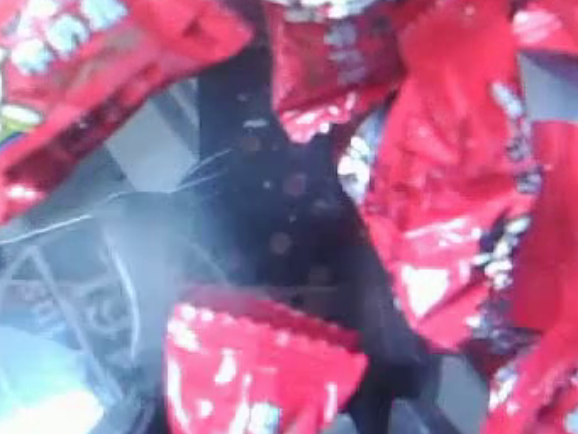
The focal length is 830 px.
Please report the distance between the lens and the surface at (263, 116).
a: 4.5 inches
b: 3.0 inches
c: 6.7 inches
a
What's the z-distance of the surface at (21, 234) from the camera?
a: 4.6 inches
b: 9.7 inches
a
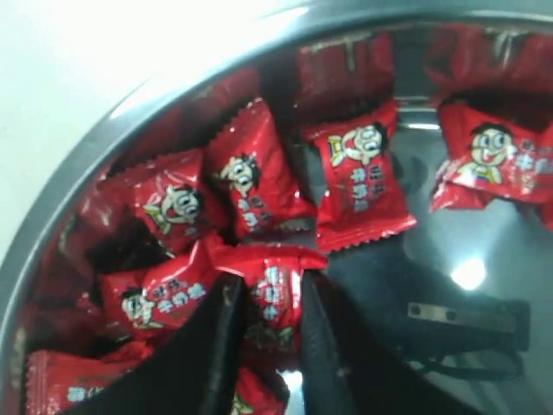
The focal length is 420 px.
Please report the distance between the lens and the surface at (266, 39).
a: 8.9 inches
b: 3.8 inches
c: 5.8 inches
b
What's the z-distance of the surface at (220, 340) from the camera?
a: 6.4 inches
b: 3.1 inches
b
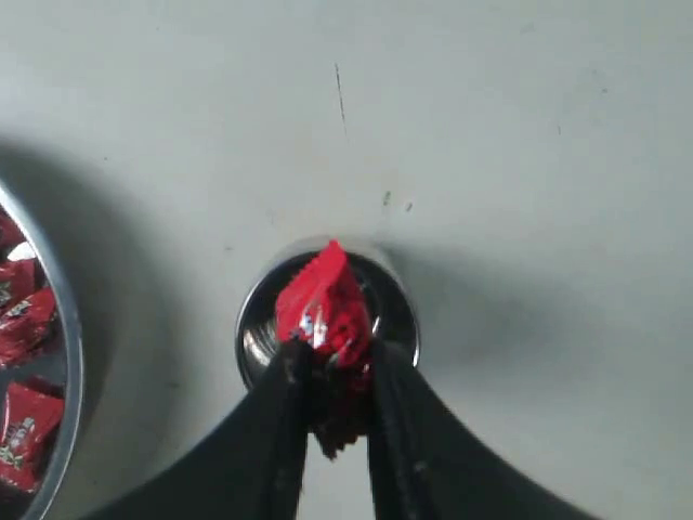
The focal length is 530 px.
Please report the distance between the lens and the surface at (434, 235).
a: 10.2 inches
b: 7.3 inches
a
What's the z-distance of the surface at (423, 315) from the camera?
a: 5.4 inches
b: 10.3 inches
b
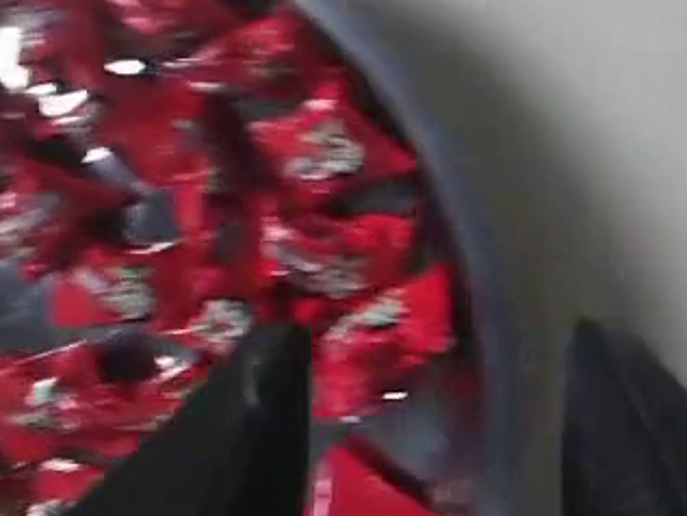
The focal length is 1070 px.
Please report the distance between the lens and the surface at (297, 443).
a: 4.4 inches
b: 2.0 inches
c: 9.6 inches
a
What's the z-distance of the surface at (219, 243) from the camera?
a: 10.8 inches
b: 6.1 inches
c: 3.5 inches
a
